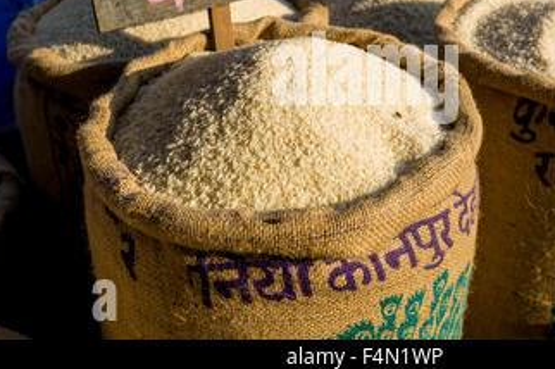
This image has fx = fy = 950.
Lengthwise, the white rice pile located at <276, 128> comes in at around 38.7 cm.
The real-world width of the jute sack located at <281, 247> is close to 43.4 cm.
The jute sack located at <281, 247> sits 101.0 cm from the camera.
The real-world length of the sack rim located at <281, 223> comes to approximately 41.7 cm.
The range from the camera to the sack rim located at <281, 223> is 101.4 cm.
